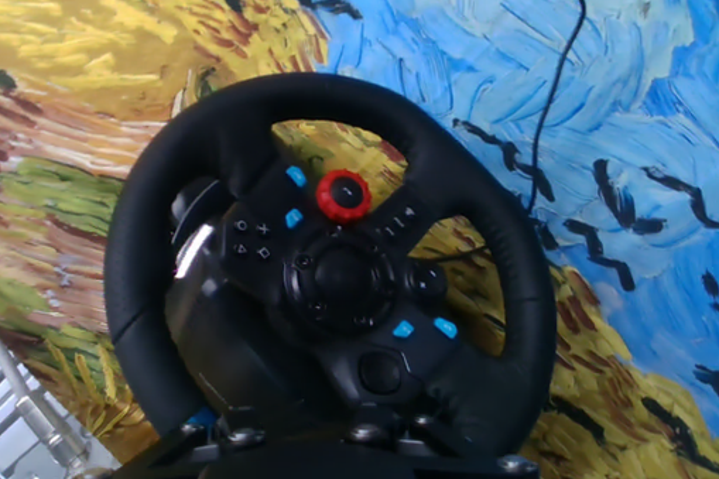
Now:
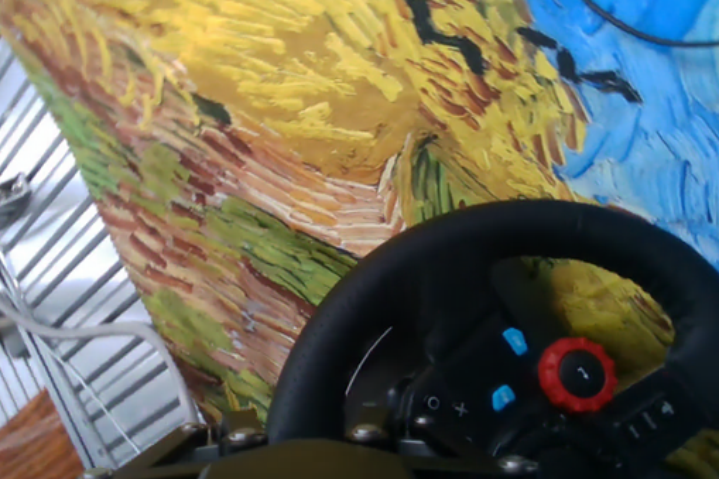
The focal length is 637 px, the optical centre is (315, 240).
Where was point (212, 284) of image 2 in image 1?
[19, 250]
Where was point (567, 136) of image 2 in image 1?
[314, 53]
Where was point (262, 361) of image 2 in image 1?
[82, 312]
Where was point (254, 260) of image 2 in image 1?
[61, 214]
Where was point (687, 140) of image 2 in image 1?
[398, 42]
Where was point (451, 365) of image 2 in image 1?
[250, 199]
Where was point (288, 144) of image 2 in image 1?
[78, 97]
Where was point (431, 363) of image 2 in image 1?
[235, 201]
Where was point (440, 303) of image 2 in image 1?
[234, 152]
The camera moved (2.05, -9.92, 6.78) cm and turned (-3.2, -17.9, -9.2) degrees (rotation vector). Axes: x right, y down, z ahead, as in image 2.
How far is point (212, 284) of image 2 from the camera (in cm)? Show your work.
In image 1: (19, 250)
Lens distortion: small
Corrected for the turn = (19, 250) rotated by (3.2, 17.9, 9.2) degrees = (240, 187)
Parallax in y = 187 - 284 = -97 px
Pixels from centre = 187 - 240 = -53 px
Depth = (focal length · move down - pixels from centre · move ahead) / parallax = (637 · (-9.92) - (-53) · 6.78) / (-97) = (-6319.04 - (-359.34)) / (-97) = -5959.7 / (-97) = 61.4 cm
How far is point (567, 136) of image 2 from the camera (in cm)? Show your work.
In image 1: (314, 53)
Lens distortion: small
Corrected for the turn = (314, 53) rotated by (3.2, 17.9, 9.2) degrees = (557, 21)
Parallax in y = 21 - 136 = -115 px
Pixels from centre = 21 - 240 = -219 px
Depth = (focal length · move down - pixels from centre · move ahead) / parallax = (637 · (-9.92) - (-219) · 6.78) / (-115) = (-6319.04 - (-1484.82)) / (-115) = -4834.22 / (-115) = 42.0 cm
